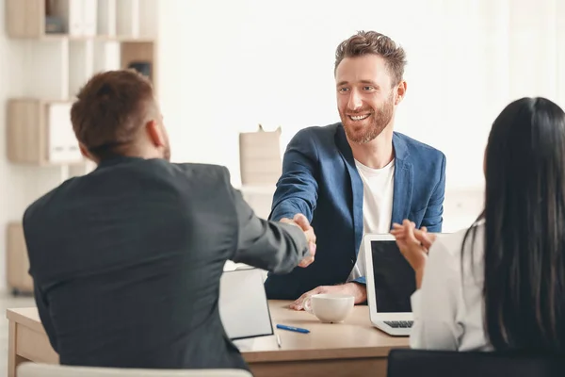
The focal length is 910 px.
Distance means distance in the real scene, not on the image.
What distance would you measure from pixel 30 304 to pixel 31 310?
3677 mm

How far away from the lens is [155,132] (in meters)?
1.87

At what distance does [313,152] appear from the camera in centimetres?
291

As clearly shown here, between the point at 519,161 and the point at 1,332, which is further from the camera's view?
the point at 1,332

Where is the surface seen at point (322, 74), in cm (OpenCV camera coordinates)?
(30, -85, 679)

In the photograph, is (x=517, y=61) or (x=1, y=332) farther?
(x=517, y=61)

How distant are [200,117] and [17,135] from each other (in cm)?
133

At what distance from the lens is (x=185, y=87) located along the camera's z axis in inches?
269

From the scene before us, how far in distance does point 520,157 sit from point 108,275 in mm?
826

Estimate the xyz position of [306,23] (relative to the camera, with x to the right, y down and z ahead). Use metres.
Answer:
(0.18, -1.23, 6.76)

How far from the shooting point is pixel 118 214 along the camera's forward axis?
1731 mm

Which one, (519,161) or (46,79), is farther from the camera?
(46,79)

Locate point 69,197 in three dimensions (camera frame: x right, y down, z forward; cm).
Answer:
(-42, 2, 177)

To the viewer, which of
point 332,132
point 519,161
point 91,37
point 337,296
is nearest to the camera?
point 519,161

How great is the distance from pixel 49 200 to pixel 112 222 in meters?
0.16

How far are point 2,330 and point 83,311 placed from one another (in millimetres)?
3843

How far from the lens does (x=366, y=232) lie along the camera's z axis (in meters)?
2.88

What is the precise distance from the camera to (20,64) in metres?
6.52

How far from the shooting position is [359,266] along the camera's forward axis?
2834mm

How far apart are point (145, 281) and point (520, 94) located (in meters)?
5.42

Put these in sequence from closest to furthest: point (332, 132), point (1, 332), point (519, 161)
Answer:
point (519, 161), point (332, 132), point (1, 332)

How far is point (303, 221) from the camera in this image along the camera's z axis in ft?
8.18

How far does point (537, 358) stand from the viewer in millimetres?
1704
